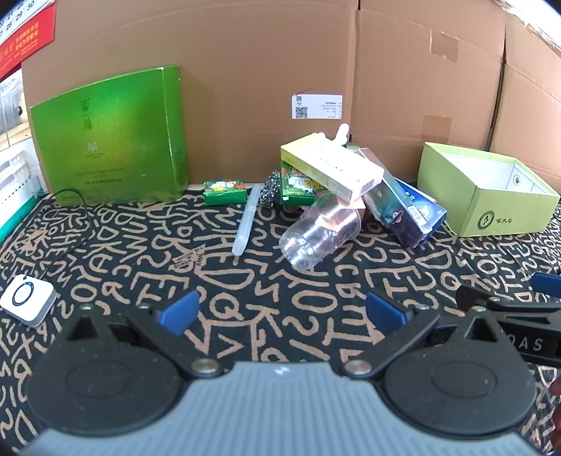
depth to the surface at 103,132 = 12.2 inches.
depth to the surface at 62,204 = 14.8 inches.
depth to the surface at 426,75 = 13.5 inches.
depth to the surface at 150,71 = 10.6 inches.
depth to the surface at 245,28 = 11.9 inches.
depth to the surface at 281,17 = 11.5 inches.
